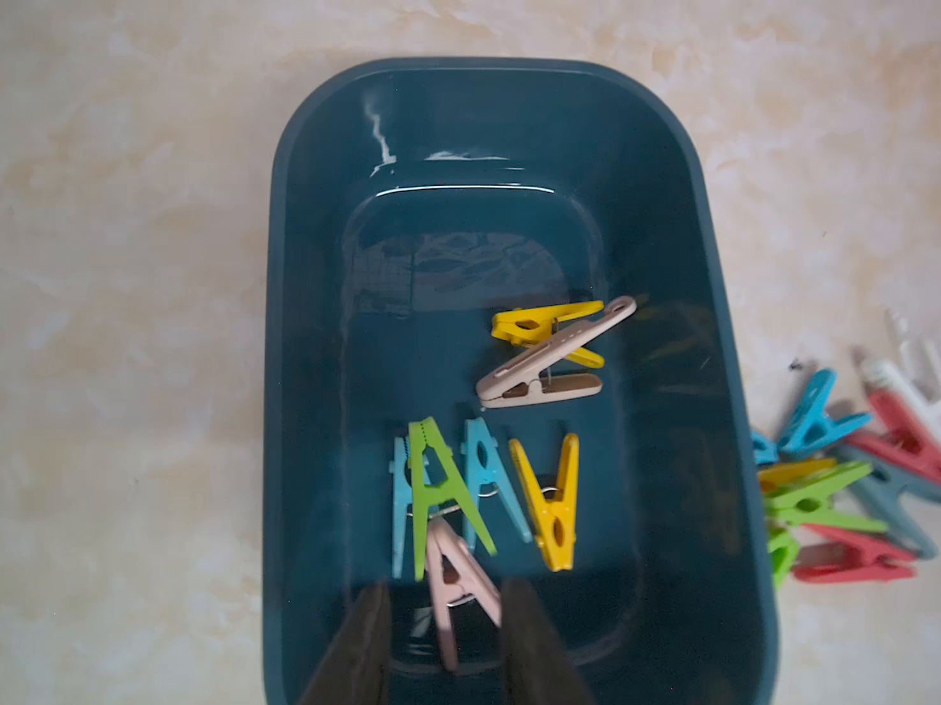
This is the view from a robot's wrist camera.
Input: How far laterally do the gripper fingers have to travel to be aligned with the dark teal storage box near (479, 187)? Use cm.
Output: Right by 2.2 cm.
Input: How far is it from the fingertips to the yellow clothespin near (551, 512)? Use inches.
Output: 4.1 in.
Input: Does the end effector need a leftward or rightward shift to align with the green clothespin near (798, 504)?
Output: Right.
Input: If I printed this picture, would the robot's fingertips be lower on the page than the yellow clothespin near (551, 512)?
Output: Yes.
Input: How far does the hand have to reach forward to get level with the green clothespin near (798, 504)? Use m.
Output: 0.086 m.
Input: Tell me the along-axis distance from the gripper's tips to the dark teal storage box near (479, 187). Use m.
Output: 0.174 m.
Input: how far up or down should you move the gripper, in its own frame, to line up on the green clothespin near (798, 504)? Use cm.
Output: Down by 5.1 cm.
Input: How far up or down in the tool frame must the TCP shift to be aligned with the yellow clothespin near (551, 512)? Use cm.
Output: Down by 4.8 cm.
